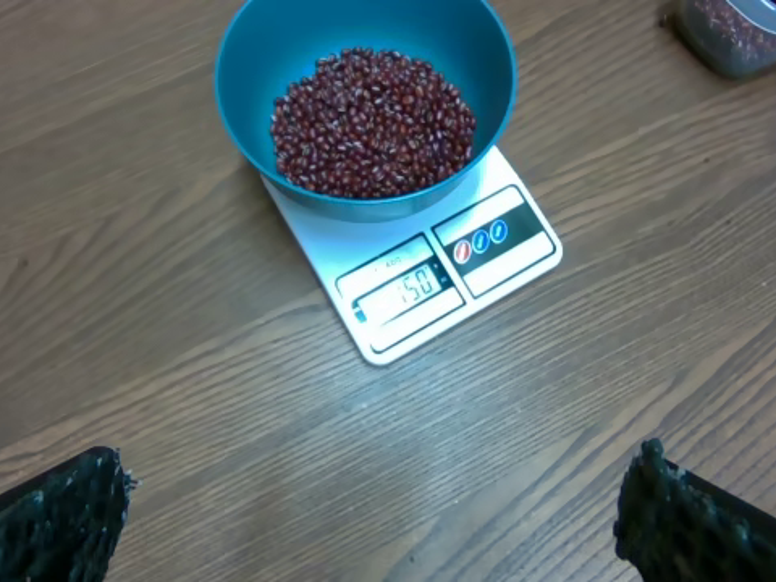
The single blue bowl @ (x=243, y=81): lateral and vertical shift needed to align the TCP in cm? Digits only. Positive means right and up.
=> [-8.3, +4.8]
How much approach distance remains between the fingertips and the single blue bowl @ (x=243, y=81) in cm? Digits only.
=> 26.6
